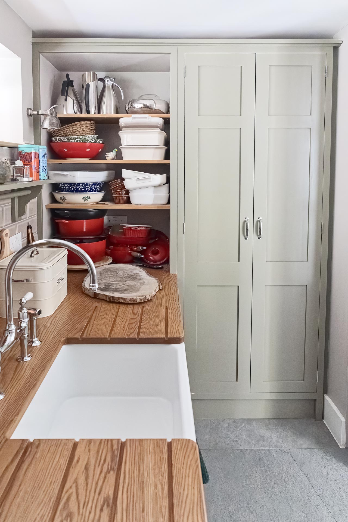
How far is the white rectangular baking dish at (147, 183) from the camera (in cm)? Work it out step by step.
Edges: (123, 183), (166, 177)
Physical size ~ 25.1 cm
Size in pixels = sqrt((166 - 123)**2 + (183 - 177)**2) = 43 px
Focal length ~ 440 px
Distance from the camera = focal length * physical size / size in pixels = 440 * 25.1 / 43 = 256.8 cm
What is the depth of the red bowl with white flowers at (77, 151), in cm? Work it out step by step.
Edges: (50, 147), (103, 148)
Physical size ~ 30.9 cm
Size in pixels = sqrt((103 - 50)**2 + (148 - 147)**2) = 53 px
Distance from the camera = focal length * physical size / size in pixels = 440 * 30.9 / 53 = 256.5 cm
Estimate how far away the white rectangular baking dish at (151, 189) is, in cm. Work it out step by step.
Edges: (129, 191), (169, 188)
Physical size ~ 23.8 cm
Size in pixels = sqrt((169 - 129)**2 + (191 - 188)**2) = 40 px
Distance from the camera = focal length * physical size / size in pixels = 440 * 23.8 / 40 = 261.8 cm
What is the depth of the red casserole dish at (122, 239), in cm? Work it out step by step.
Edges: (108, 233), (149, 237)
Physical size ~ 25.5 cm
Size in pixels = sqrt((149 - 108)**2 + (237 - 233)**2) = 41 px
Distance from the camera = focal length * physical size / size in pixels = 440 * 25.5 / 41 = 273.7 cm
